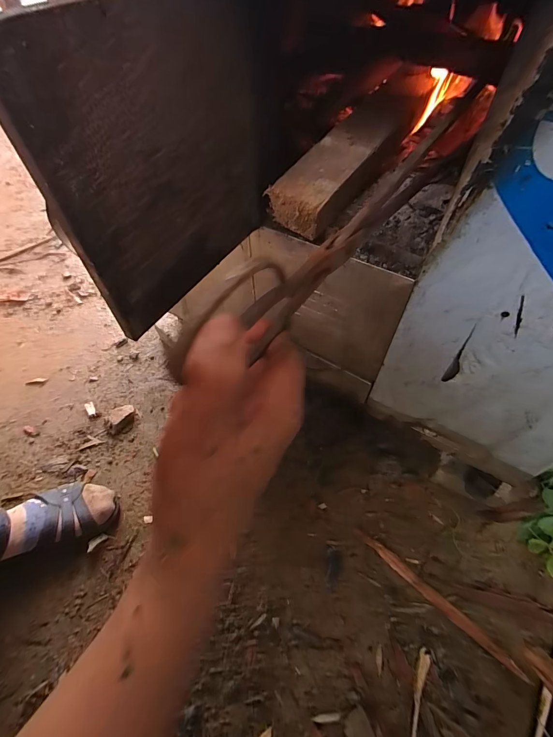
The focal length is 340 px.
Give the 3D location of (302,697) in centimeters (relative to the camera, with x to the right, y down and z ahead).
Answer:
(3.3, 41.8, 43.1)

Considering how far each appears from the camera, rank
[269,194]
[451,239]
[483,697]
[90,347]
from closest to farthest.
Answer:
[451,239], [269,194], [483,697], [90,347]

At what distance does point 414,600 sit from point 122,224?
57.9 centimetres

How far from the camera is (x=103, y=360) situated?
74.5cm

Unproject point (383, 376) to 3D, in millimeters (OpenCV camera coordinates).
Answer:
(144, 11, 456)

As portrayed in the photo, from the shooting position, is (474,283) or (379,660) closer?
(474,283)

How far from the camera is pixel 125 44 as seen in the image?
180 mm

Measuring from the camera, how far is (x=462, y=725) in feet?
1.310

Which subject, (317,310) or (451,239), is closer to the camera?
(451,239)

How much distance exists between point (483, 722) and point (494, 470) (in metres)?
0.293

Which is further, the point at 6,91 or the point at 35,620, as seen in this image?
the point at 35,620

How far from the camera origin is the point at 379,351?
431 millimetres

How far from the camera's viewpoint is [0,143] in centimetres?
147.3

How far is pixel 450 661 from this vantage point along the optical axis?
1.440 ft

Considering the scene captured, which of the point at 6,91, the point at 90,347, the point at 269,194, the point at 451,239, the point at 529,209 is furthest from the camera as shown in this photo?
the point at 90,347

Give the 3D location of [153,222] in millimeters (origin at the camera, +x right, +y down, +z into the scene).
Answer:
(-93, -110, 256)

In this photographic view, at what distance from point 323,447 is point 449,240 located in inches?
16.81

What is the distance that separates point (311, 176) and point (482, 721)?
64.8 centimetres

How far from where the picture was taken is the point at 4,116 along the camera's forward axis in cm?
15.9

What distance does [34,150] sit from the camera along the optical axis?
0.171 meters

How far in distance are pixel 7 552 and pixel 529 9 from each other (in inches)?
28.86

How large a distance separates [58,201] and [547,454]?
1.706ft

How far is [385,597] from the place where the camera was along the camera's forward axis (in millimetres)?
485
